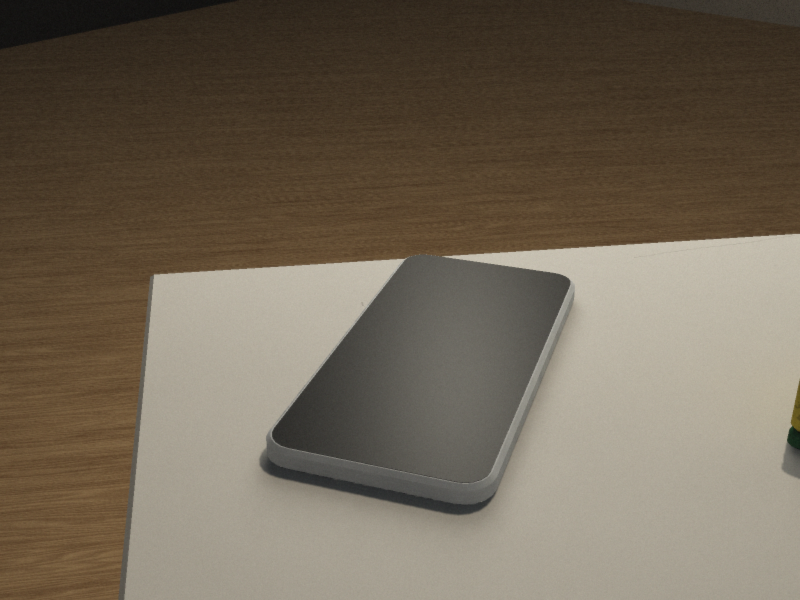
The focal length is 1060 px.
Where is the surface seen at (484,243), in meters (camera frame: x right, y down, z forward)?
(0.159, -0.107, 2.005)

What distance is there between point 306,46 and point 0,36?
0.94 meters

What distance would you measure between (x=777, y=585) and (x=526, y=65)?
9.816ft

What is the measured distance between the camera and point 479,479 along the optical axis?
0.32 m

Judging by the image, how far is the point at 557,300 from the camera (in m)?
0.43

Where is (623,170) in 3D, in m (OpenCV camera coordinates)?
(0.497, -0.288, 2.366)

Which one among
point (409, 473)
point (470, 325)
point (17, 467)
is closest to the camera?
point (409, 473)

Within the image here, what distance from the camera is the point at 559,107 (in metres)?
2.79

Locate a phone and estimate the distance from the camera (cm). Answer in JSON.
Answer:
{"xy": [429, 381], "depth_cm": 37.1}

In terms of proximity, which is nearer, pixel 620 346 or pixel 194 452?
pixel 194 452

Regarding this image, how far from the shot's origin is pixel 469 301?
42.6cm

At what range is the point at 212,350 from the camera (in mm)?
406

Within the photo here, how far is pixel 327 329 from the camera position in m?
0.42

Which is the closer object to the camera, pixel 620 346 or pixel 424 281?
pixel 620 346

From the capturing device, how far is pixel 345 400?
1.181 feet

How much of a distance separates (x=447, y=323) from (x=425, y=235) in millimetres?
1633

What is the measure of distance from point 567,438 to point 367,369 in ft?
0.24

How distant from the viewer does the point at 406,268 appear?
1.487ft
